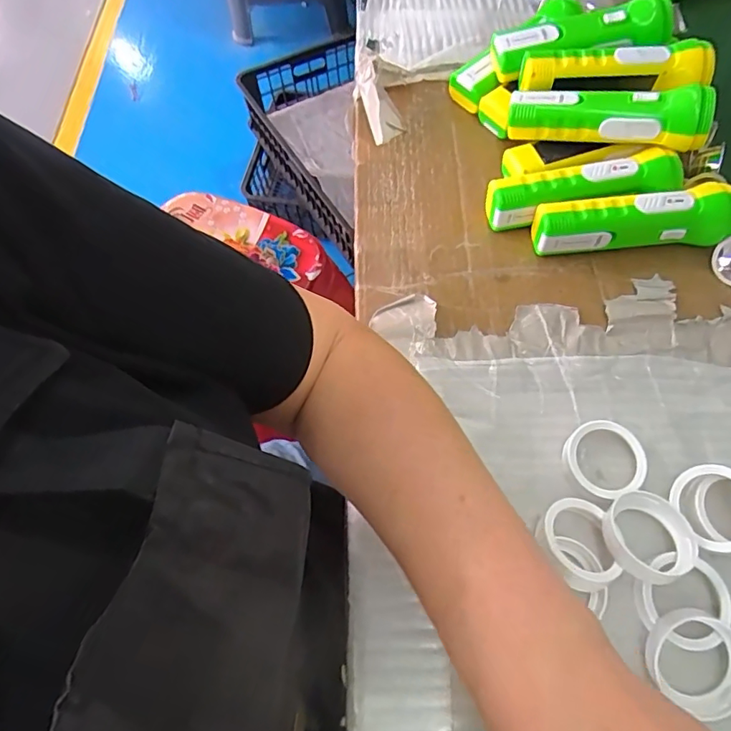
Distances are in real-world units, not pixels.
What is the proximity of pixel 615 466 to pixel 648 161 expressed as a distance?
23.6 cm

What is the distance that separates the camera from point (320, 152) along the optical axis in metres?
1.146

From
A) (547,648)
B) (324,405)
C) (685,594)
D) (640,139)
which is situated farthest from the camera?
(640,139)

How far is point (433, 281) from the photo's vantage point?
41.3 centimetres

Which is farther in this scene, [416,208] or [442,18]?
[442,18]

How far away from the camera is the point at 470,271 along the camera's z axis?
417 mm

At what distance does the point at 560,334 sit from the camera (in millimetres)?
387

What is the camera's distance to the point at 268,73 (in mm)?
1034

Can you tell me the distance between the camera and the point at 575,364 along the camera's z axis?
0.376 m

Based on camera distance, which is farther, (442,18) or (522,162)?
(442,18)

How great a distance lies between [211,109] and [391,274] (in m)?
1.271

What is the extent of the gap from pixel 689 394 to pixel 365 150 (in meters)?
0.338

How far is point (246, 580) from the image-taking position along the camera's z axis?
0.607ft

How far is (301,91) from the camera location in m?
1.137

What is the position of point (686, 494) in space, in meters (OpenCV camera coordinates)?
(0.205, 0.082, 0.319)

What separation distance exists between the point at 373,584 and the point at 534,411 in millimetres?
157

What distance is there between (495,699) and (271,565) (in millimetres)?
92

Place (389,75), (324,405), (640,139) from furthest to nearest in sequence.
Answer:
(389,75), (640,139), (324,405)

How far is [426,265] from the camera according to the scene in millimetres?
421

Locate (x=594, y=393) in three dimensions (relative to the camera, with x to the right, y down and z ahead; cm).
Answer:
(16.7, 2.0, 36.5)

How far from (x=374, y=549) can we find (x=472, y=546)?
0.136 meters

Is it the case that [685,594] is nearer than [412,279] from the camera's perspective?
Yes

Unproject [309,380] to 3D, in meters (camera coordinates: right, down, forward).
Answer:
(-0.028, 0.007, 0.283)
